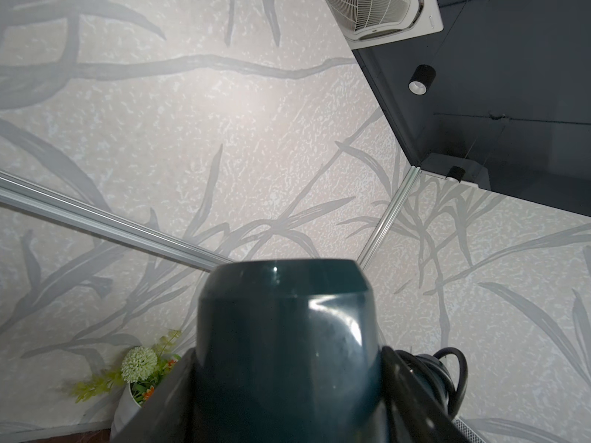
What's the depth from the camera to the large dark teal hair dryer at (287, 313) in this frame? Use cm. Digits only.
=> 6.9
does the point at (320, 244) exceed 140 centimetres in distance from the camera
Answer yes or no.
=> no
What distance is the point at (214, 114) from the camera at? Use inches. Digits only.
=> 18.5
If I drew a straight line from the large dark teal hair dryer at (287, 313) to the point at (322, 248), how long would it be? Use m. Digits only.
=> 0.734
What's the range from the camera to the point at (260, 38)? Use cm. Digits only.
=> 46.7
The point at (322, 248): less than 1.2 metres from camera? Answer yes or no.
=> yes
